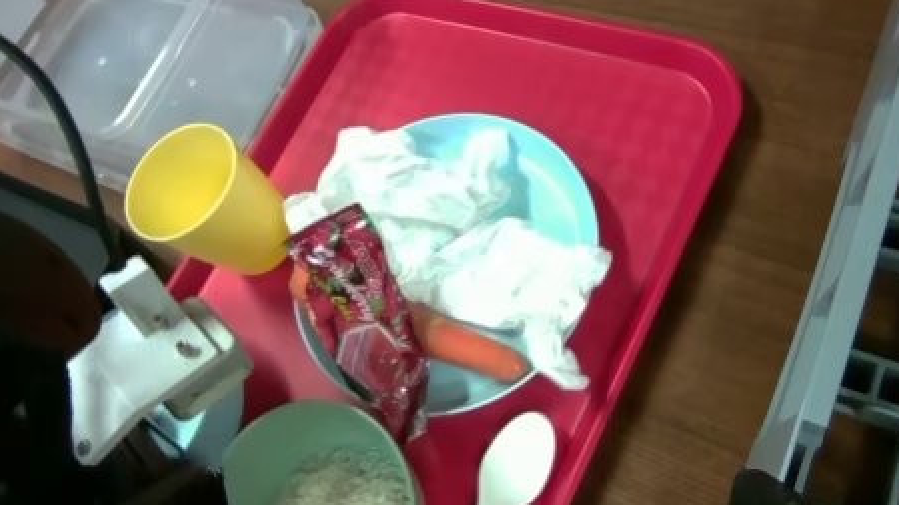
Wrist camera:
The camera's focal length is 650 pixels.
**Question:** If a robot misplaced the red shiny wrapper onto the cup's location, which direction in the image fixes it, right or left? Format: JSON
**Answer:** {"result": "right"}

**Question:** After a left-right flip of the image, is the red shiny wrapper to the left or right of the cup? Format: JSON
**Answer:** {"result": "left"}

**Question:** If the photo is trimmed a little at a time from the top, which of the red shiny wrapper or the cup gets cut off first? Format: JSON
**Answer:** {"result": "the cup"}

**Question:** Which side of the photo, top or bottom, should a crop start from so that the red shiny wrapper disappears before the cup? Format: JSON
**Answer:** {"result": "bottom"}

